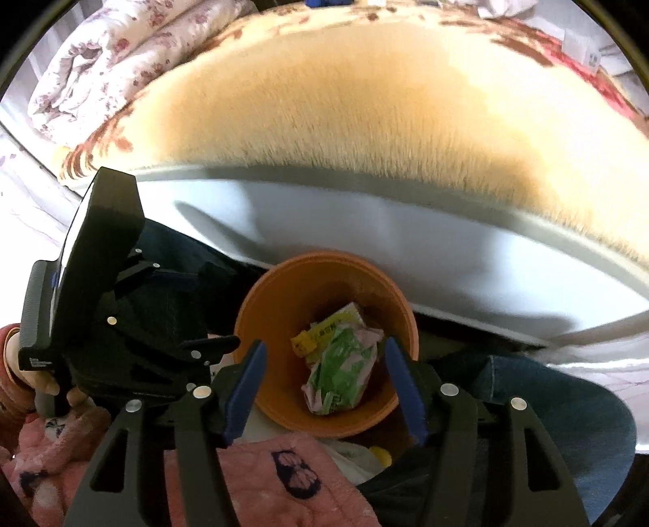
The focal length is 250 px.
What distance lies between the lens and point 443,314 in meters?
0.424

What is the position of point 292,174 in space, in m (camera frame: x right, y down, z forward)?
(-0.023, -0.073, 0.157)

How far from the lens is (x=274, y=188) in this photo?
0.212 meters

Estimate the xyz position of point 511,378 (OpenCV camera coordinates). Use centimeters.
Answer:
(20.1, 10.5, 20.0)

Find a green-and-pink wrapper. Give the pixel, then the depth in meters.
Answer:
(340, 372), 0.370 meters

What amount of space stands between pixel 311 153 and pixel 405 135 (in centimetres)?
5.4

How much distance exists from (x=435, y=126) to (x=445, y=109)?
0.034ft

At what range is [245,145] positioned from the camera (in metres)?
0.136

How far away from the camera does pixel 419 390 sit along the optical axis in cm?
7.6

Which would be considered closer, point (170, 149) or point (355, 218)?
point (170, 149)

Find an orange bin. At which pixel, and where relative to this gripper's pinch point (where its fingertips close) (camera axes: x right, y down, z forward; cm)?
[283, 283], offset (-6.6, -3.2, 24.2)

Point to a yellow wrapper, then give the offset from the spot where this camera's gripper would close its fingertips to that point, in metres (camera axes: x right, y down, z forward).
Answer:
(308, 340), offset (-0.037, 0.078, 0.343)

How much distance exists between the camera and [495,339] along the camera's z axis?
421 mm

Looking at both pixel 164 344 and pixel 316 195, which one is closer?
pixel 164 344

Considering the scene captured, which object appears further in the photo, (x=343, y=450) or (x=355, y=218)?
(x=343, y=450)

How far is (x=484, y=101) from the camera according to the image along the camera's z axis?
0.072 m

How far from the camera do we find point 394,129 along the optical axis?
99mm

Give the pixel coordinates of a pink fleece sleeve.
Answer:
(264, 478)

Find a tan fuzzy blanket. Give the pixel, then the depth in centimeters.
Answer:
[345,121], 10.5 centimeters

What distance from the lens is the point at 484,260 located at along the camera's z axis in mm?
196

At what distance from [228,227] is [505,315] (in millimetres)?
469

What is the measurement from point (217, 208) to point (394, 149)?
28.8 cm
